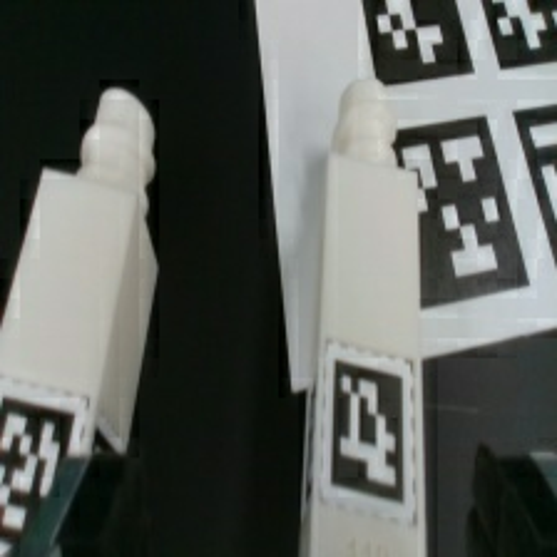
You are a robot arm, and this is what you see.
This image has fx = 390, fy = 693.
closer to viewer the point at 23,409 vs the point at 210,354 ... point at 23,409
far object the point at 135,247 vs the point at 468,68 ... point at 468,68
the point at 18,483 vs the point at 396,26 closest ... point at 18,483
the point at 237,282 distance from viewpoint (meters) ... 0.152
estimated 3D distance, the point at 18,483 to the point at 135,247 (meters) ... 0.048
the point at 210,354 ↔ the point at 237,282 distance (meters) ... 0.019
